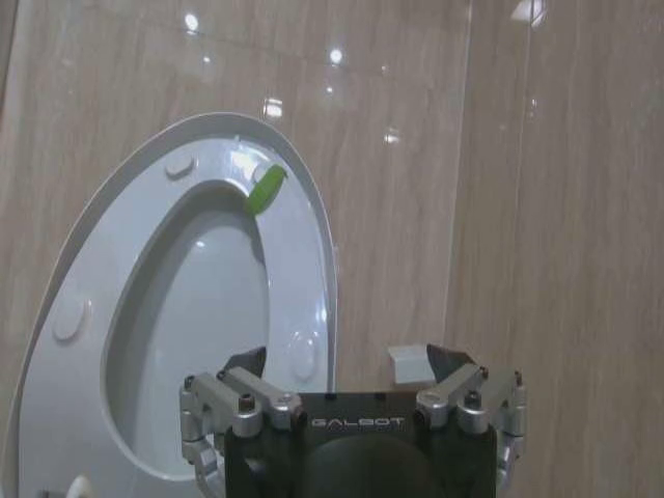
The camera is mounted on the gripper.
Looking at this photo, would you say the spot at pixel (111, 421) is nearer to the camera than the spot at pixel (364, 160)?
Yes
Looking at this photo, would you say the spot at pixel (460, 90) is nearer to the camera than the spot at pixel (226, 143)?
No
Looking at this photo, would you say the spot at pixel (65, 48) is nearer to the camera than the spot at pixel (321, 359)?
No
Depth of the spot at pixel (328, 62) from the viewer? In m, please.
0.819 meters
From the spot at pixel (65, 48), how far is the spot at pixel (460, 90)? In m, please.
0.948 meters
